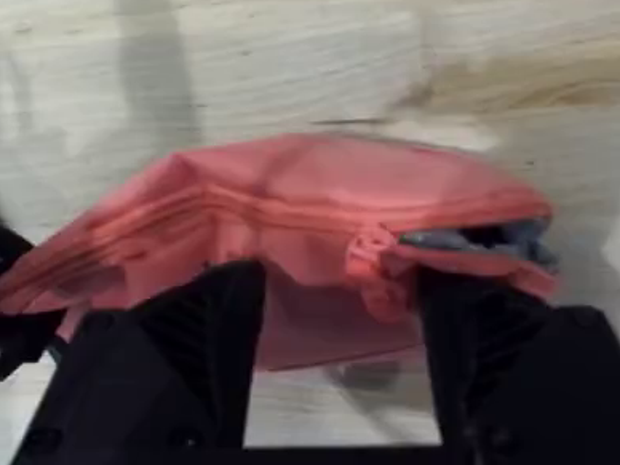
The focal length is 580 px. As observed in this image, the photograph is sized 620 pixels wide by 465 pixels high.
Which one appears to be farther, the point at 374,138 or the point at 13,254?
the point at 374,138

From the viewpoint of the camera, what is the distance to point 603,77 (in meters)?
0.231

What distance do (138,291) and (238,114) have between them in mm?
96

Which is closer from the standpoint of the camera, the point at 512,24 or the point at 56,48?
the point at 512,24

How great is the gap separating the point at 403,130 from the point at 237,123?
0.257ft

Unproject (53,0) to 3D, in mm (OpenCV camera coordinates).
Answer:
(-127, -116, 297)

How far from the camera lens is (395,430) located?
27.0 centimetres

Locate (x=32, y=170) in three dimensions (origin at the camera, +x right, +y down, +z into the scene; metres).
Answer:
(-0.144, -0.032, 0.310)

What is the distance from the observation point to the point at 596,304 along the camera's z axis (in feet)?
0.789

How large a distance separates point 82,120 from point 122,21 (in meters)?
0.053

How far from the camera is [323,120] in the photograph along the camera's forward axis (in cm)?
26.5

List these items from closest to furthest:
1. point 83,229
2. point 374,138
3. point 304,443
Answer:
1. point 83,229
2. point 374,138
3. point 304,443

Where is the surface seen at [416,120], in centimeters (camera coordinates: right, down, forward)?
(4.6, -4.9, 25.4)

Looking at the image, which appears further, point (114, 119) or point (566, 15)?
point (114, 119)

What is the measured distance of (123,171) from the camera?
0.970ft

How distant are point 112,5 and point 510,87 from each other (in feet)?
0.630

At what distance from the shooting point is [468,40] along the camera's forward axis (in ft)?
0.801

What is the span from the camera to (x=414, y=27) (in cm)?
25.0

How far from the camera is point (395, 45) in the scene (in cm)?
25.3

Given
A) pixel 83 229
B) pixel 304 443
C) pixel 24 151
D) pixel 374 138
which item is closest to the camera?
pixel 83 229

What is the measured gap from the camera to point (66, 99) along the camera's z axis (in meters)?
0.300

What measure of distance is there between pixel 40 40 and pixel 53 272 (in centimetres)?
14.0

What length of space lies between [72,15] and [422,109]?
18.0 cm
